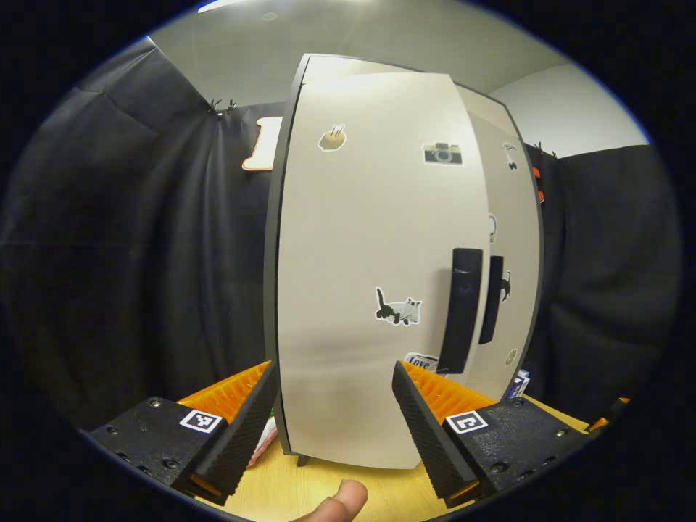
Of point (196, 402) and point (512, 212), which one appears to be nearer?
point (196, 402)

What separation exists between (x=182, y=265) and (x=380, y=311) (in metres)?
0.700

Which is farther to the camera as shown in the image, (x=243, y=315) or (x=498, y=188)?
(x=243, y=315)

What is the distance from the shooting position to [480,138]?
0.357 m

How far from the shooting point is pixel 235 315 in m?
0.752

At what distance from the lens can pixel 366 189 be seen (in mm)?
289

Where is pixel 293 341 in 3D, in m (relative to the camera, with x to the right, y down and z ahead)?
(-0.071, 0.120, 0.280)

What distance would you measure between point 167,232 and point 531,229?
1.008 m

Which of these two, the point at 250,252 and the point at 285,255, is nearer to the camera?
the point at 285,255

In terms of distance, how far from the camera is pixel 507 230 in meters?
0.369

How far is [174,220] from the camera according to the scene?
2.015 feet

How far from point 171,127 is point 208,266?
598 mm

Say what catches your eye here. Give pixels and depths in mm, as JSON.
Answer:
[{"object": "shoe cabinet", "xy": [380, 275], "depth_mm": 289}]

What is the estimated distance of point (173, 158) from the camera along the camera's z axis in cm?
54.0

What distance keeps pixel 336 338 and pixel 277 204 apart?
210 millimetres

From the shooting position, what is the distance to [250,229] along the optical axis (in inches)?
30.30

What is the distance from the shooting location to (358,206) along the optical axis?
289 mm

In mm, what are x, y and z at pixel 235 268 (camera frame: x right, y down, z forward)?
(-402, 30, 759)
